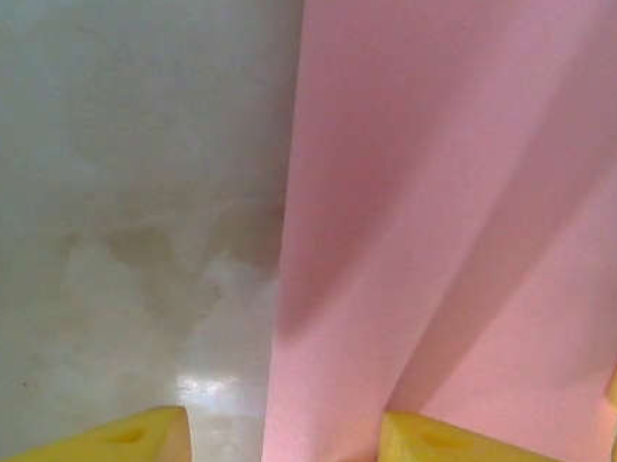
the depth at the spot at pixel 236,45 in inches?
Answer: 3.4 in, roughly.
the depth at the spot at pixel 142,389 in inches?
Answer: 3.8 in, roughly.
the depth at the spot at pixel 424,310 in inches?
Answer: 4.3 in, roughly.
the depth at the spot at pixel 135,20 in inches?
Answer: 3.2 in, roughly.
the depth at the spot at pixel 465,0 in inches?
Answer: 3.8 in, roughly.
